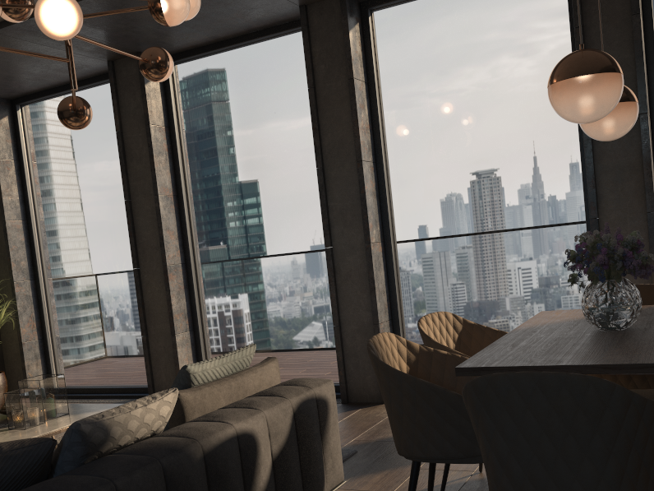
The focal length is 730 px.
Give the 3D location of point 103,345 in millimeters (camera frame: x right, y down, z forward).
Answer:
(-2179, 968, 7000)

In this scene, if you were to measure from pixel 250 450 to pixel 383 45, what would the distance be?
372 centimetres

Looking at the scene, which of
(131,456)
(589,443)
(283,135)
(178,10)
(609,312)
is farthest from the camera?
(283,135)

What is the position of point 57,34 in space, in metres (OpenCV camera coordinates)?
(-1.10, -0.86, 3.03)

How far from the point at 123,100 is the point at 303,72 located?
5.42 ft

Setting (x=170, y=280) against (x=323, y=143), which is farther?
(x=170, y=280)

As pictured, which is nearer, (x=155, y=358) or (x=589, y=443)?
(x=589, y=443)

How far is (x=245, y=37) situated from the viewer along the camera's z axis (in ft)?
19.9

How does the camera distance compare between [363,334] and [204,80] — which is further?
[204,80]

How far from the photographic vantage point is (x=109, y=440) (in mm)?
2337

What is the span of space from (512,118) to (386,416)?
2257 millimetres

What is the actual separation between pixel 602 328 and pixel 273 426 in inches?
52.4

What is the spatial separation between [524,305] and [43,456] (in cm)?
373

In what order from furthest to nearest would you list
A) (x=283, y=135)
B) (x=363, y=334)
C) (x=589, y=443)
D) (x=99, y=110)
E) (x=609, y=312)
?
(x=99, y=110)
(x=283, y=135)
(x=363, y=334)
(x=609, y=312)
(x=589, y=443)

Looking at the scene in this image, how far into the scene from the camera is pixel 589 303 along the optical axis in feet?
8.94

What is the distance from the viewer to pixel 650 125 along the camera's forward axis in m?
4.65

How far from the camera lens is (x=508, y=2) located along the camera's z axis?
5144mm

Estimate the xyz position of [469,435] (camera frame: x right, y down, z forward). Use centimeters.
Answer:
(50, 66, 248)

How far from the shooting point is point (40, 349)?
7269mm

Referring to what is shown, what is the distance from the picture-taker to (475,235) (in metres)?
5.30

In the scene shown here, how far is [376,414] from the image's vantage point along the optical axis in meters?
5.05

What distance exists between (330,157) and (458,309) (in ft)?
4.88

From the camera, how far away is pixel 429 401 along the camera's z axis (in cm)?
250
